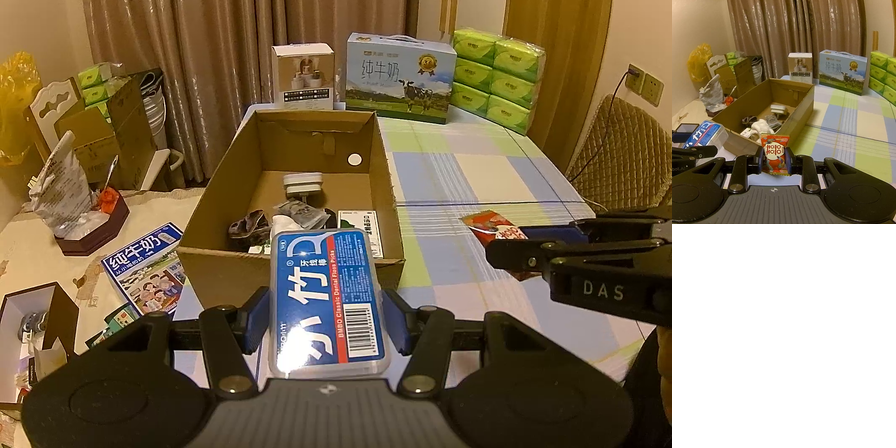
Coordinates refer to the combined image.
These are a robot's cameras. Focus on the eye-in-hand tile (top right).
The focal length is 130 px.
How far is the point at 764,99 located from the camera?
1.911 feet

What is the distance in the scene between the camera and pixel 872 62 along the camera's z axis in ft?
2.019

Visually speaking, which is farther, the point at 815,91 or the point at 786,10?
the point at 786,10

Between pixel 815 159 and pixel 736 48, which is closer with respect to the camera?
pixel 815 159

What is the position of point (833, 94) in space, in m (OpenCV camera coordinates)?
(0.270, -0.095, 0.667)

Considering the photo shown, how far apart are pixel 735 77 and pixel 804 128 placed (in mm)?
973

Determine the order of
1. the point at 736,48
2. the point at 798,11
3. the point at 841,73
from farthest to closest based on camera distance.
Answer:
the point at 736,48
the point at 798,11
the point at 841,73

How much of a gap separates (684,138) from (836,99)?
64.2 cm

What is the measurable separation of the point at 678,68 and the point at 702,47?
0.399 metres

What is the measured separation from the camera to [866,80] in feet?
2.413

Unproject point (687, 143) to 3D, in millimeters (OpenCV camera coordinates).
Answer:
(-156, 50, 163)

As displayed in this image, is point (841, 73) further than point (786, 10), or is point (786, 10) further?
point (786, 10)

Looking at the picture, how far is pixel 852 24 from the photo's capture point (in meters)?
1.085

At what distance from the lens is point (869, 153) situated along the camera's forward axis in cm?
35.3

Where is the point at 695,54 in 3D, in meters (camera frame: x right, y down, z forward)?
(-1.040, -0.720, 1.161)

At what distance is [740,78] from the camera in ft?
4.187

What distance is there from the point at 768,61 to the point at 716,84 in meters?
0.850

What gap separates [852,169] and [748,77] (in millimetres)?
1510

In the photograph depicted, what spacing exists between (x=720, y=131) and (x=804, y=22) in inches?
62.01

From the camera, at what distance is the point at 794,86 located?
53.0cm

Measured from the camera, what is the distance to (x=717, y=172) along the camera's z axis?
0.213 ft

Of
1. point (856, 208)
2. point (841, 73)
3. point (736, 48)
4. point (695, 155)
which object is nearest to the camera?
point (856, 208)

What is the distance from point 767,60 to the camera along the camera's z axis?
1.680 metres
